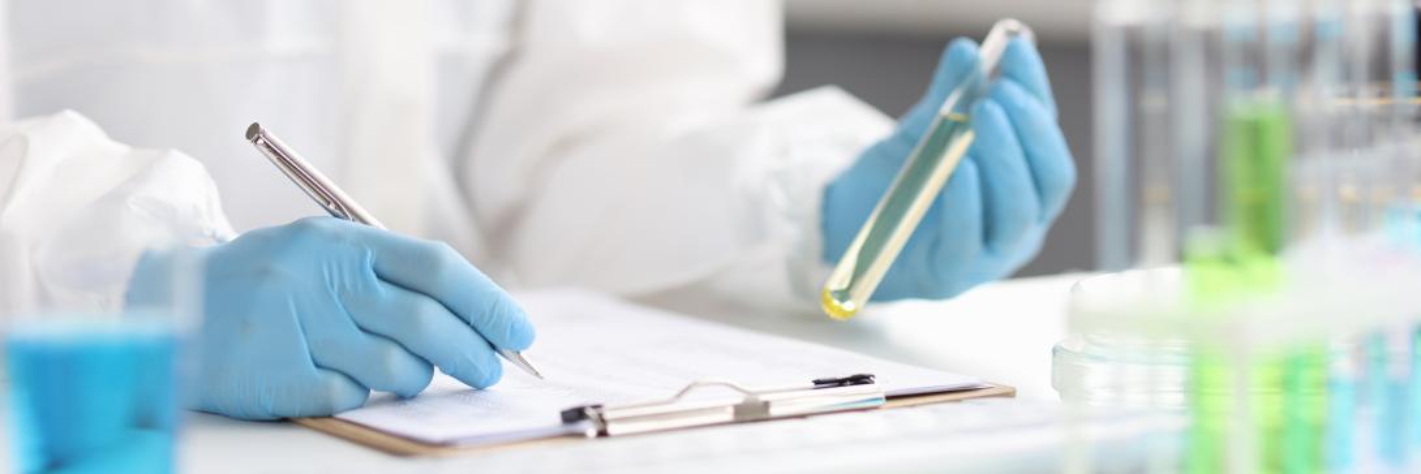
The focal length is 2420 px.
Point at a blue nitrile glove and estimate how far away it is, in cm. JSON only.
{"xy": [338, 319], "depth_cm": 78.3}
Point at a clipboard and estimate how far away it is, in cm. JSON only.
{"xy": [678, 414], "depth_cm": 75.6}
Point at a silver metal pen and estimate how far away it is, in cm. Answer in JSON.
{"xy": [335, 201], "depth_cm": 81.0}
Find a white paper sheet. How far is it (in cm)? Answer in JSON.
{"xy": [622, 370], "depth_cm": 85.3}
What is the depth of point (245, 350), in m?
0.779
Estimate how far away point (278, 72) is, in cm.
121.7
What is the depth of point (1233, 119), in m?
0.668
